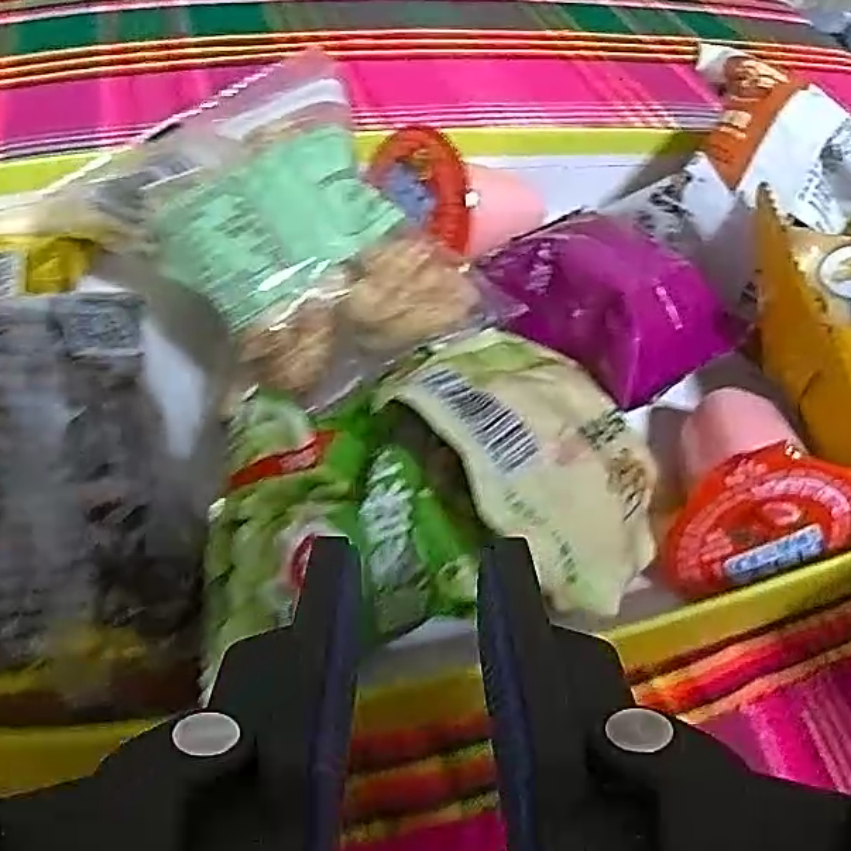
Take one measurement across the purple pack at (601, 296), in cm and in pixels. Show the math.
Actual size ~ 5.4 cm
Edges: (520, 239), (700, 366)
Apparent size = sqrt((700 - 520)**2 + (366 - 239)**2) = 220 px
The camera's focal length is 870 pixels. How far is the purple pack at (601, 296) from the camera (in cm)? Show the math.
Depth = focal length * actual size / apparent size = 870 * 5.4 / 220 = 21.4 cm
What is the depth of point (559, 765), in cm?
7.6
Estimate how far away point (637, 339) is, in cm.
19.4
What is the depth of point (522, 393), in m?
0.171
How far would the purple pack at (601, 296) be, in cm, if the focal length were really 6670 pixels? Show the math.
Depth = focal length * actual size / apparent size = 6670 * 5.4 / 220 = 163.7 cm
